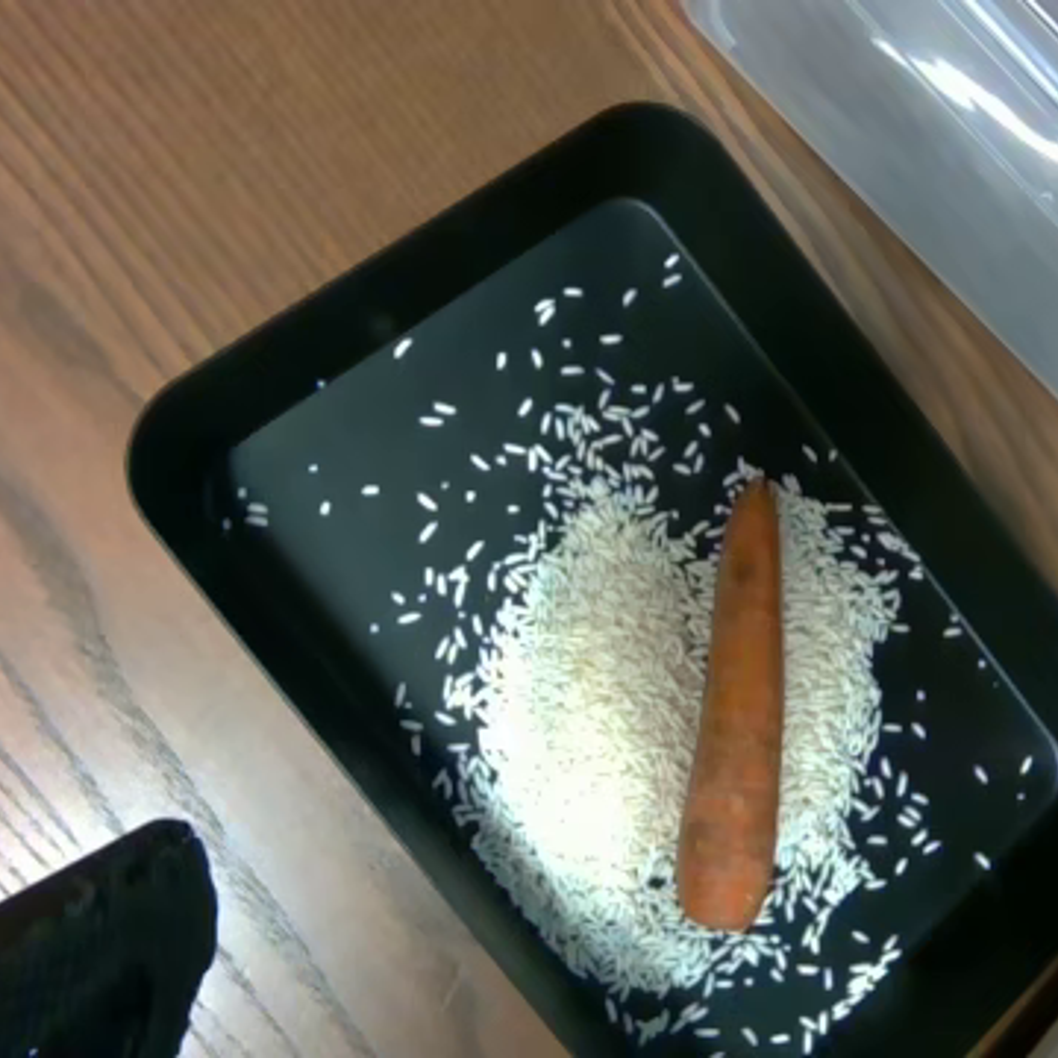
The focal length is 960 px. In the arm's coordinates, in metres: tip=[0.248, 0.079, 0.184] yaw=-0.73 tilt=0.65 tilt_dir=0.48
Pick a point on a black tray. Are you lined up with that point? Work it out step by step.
Black tray: pixel (627, 195)
Spot straight below the gripper: (486, 736)
Offset right in the picture ≈ 0.039 m
Offset up in the picture ≈ 0.169 m
Picture right, in the arm's axes = (cos(yaw), sin(yaw)) = (cos(-0.73), sin(-0.73)) = (0.745, -0.667)
Picture up, in the arm's axes = (-sin(yaw), cos(yaw)) = (0.667, 0.745)
Move = offset right × picture right + offset up × picture up = 0.039 × (0.745, -0.667) + 0.169 × (0.667, 0.745) = (0.142, 0.100) m
New position = tip + move = (0.248, 0.079) + (0.142, 0.100) = (0.390, 0.179) m
Distance to move = √(0.142² + 0.100²) = 0.174 m
Lined up (within 0.02 m)? 0.174 ≥ 0.02, so no
